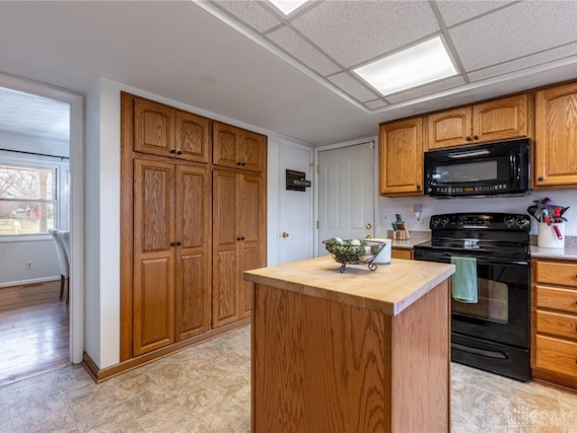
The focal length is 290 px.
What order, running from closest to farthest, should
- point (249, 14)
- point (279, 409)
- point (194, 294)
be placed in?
point (279, 409) < point (249, 14) < point (194, 294)

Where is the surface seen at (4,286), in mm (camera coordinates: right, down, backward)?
(-4324, 1065, -4460)

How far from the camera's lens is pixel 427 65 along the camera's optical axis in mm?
2003

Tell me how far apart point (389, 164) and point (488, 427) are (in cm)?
218

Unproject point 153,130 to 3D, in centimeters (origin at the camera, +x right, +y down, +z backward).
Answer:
(-111, -71, -239)

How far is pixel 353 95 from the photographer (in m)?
2.47

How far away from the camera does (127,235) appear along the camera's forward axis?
2241 mm

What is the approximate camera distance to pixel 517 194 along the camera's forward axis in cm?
232

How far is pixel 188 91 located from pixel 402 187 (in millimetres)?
2142

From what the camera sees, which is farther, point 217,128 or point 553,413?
point 217,128

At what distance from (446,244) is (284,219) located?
6.18 ft

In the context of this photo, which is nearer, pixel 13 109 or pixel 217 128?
pixel 217 128

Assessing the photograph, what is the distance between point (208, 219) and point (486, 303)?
2.45 metres

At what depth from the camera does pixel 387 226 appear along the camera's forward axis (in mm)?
3397

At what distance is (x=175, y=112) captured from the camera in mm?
2534

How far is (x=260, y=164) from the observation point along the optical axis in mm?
3318

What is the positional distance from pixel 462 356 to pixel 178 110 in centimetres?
315

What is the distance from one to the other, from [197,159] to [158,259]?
951mm

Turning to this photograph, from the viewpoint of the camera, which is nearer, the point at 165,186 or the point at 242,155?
the point at 165,186

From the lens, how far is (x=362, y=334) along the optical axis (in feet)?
3.08

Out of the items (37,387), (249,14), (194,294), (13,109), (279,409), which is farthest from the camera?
(13,109)

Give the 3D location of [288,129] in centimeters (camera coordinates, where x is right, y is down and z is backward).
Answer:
(0, -102, -337)

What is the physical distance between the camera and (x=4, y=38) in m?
1.66
